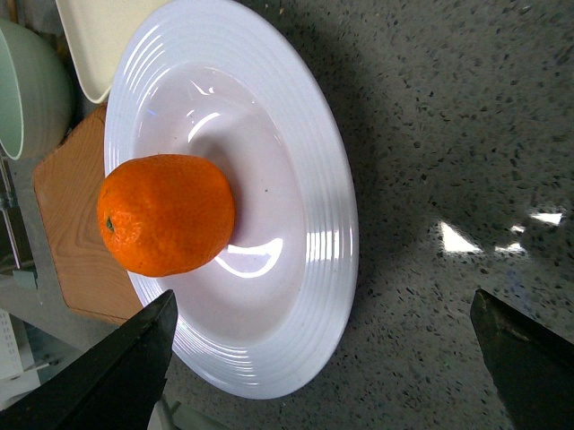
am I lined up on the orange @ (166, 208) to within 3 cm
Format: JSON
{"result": false}
